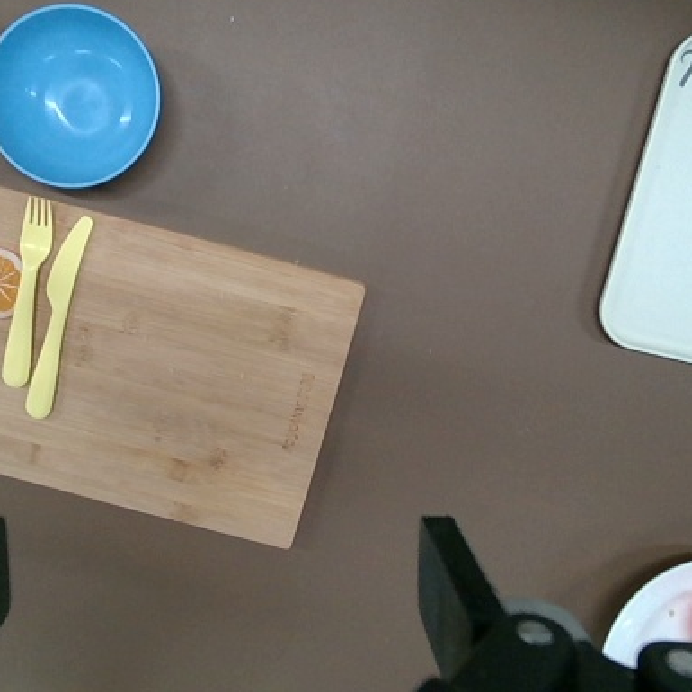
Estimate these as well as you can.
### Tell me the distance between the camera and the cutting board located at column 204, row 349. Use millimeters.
578 mm

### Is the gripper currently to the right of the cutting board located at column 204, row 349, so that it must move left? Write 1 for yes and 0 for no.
1

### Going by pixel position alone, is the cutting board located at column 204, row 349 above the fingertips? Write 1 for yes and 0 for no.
1

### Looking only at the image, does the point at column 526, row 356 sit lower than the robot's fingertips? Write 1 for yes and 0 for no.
0

